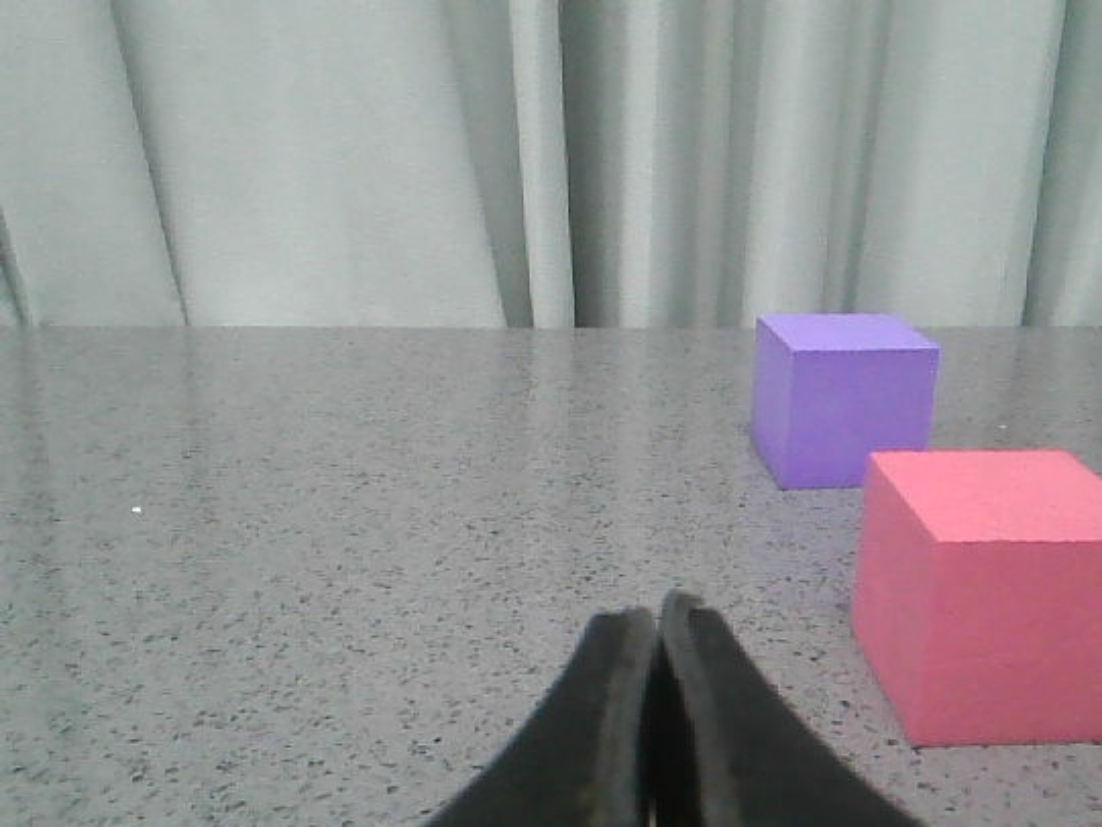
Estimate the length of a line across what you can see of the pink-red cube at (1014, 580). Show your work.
Actual size ~ 8.1 cm
Edges: (1014, 451), (1014, 742)
Size in pixels = 742 - 451 = 291 px
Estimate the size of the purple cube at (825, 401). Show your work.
Actual size ~ 7.9 cm
Edges: (752, 401), (931, 401)
Size in pixels = 931 - 752 = 179 px
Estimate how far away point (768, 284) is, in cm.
67.2
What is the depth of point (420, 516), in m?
0.380
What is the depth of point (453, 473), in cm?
41.9
